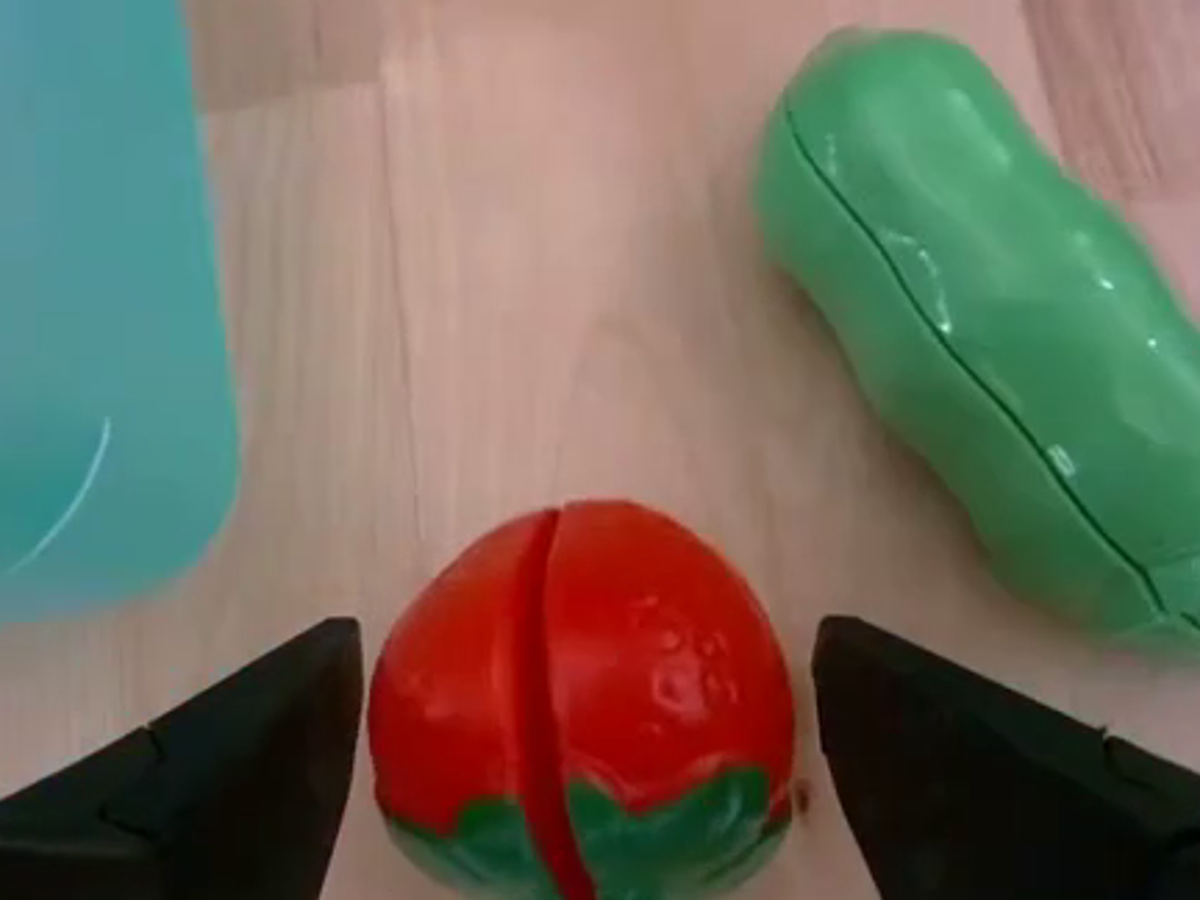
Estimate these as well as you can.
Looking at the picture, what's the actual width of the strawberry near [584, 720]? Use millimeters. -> It's about 44 mm across.
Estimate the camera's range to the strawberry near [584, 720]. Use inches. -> The strawberry near [584, 720] sits about 3.3 in away.
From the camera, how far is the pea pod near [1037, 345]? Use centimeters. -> Around 8.7 cm.
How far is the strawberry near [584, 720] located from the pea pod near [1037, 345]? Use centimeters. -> Straight line: 5.7 cm.
